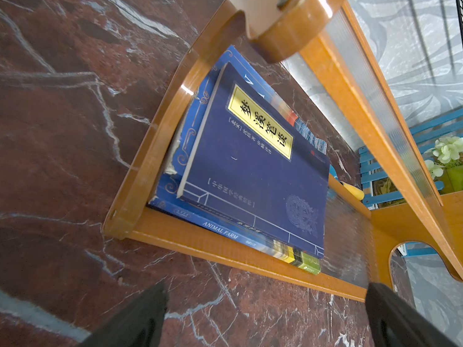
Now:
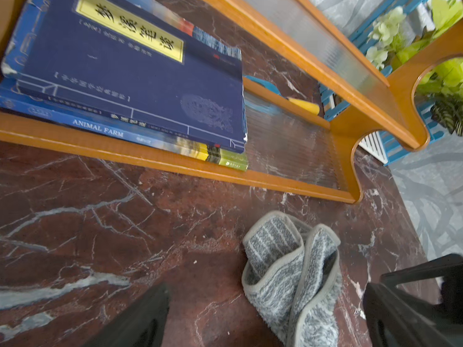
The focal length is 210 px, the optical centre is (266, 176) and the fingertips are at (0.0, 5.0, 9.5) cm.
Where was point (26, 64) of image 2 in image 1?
[190, 170]
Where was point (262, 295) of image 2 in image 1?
out of view
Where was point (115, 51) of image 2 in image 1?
[249, 151]
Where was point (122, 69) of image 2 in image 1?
[251, 171]
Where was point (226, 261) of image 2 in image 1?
out of view
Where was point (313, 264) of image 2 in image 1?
out of view
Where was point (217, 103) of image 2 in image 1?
[308, 203]
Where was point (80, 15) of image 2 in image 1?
[230, 112]
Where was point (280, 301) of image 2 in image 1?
out of view
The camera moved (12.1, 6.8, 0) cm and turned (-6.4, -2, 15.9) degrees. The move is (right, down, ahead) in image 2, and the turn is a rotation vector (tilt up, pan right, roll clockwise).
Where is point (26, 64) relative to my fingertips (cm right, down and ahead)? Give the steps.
Match in image 1: (190, 170)
Lens distortion: small
Without the rotation = (190, 170) rotated by (6.4, 2, -15.9) degrees = (196, 167)
Disparity in x = 196 - 26 = 170 px
Pixels from centre = 196 - 266 = -70 px
Depth = (focal length × move right - pixels from centre × move ahead) / disparity = (210 × 12.1 - (-70) × 0) / 170 = (2541 - 0) / 170 = 2541 / 170 = 14.9 cm
Right of the camera ≈ -17.1 cm
Down from the camera ≈ -7.5 cm
From the fingertips = (right, down, depth) - fingertips = (-17.1, -7.5, 14.9) - (0.0, 5.0, 9.5) = (-17.1, -12.5, 5.4) cm
If I closed now, would that point be between the fingertips? no
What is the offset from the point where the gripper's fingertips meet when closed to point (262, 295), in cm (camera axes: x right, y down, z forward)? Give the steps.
Match in image 1: out of view, so can't triangulate
Depth by eye ≈ 20.3 cm
Right of the camera ≈ -0.3 cm
Down from the camera ≈ 10.8 cm
From the fingertips = (right, down, depth) - fingertips = (-0.3, 10.8, 20.3) - (0.0, 5.0, 9.5) = (-0.3, 5.8, 10.8) cm
If I closed now, would that point be between the fingertips? no
